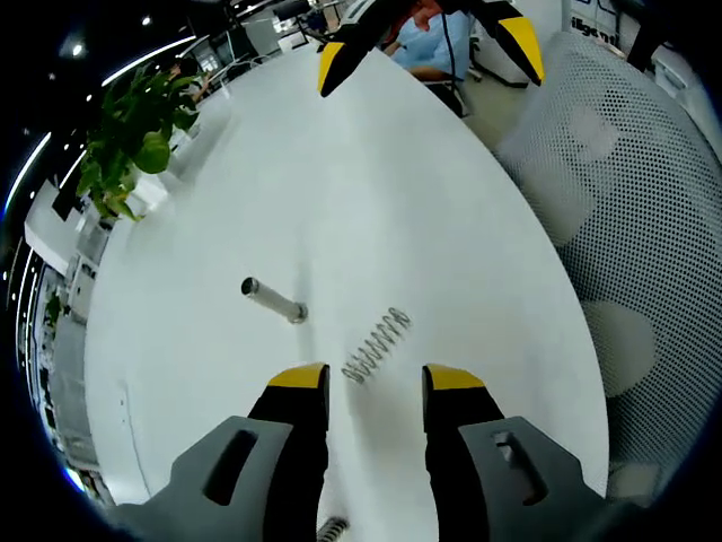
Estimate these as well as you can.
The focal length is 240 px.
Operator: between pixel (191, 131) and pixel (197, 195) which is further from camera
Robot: pixel (191, 131)
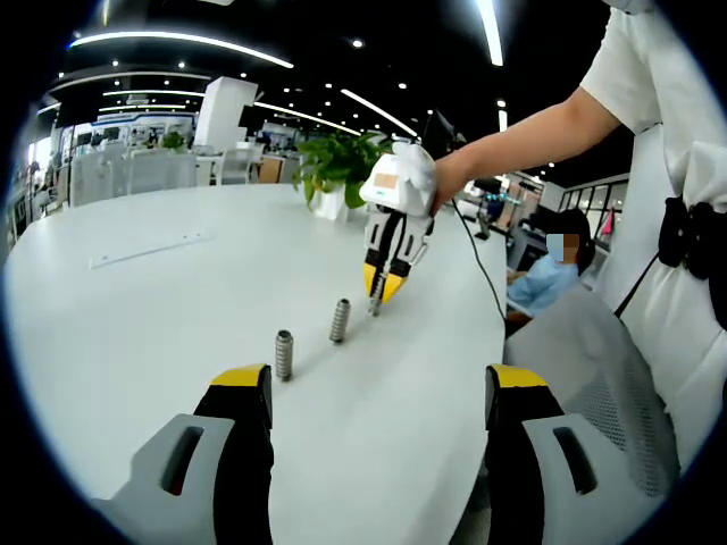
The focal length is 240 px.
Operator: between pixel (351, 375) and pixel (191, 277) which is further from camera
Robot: pixel (191, 277)
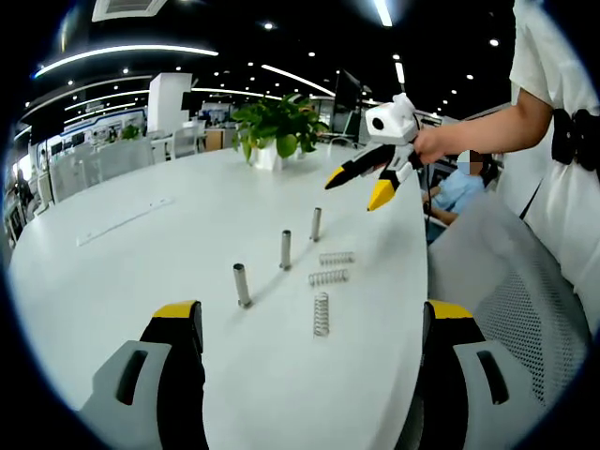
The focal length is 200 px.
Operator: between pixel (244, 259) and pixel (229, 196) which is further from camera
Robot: pixel (229, 196)
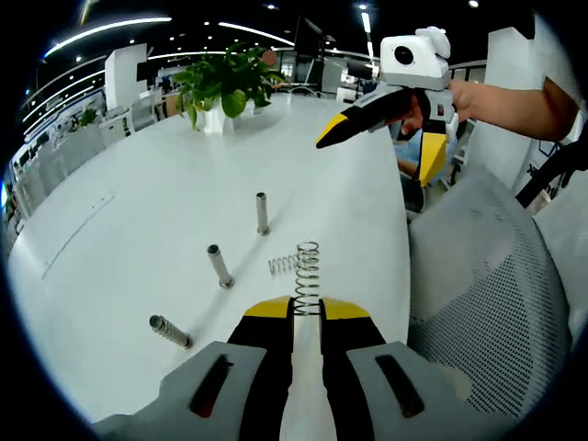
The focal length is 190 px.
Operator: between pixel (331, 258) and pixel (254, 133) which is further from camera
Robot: pixel (254, 133)
